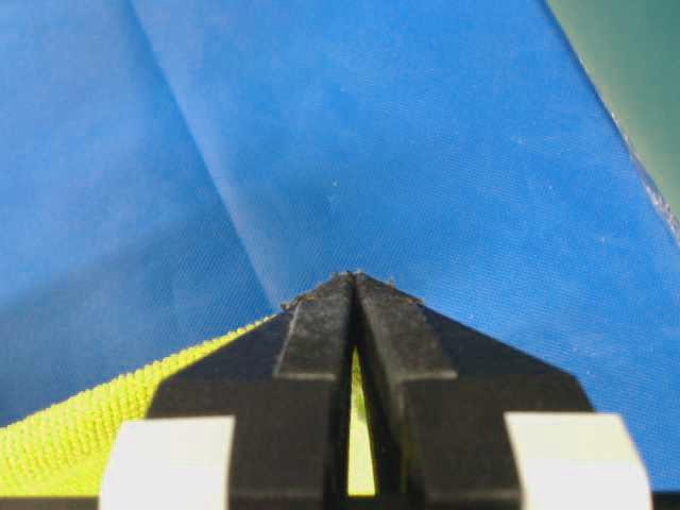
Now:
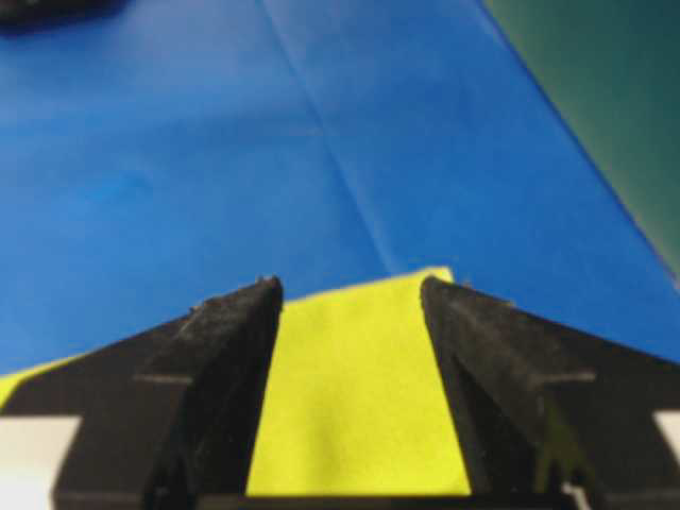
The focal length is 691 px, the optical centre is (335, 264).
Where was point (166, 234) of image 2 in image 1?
out of view
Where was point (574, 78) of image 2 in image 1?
out of view
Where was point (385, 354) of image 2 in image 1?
hidden
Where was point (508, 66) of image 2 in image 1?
out of view
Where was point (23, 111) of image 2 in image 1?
out of view
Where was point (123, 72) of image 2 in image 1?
out of view
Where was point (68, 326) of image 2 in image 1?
out of view
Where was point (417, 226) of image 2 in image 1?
[252, 150]
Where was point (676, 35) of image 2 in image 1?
out of view
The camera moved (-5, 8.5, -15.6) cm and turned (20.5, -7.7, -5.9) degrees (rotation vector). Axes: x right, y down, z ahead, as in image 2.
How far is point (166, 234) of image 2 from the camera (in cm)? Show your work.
In image 1: out of view, so can't triangulate
Depth ≈ 47.1 cm
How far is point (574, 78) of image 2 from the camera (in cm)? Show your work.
In image 1: out of view, so can't triangulate
Depth ≈ 57.3 cm
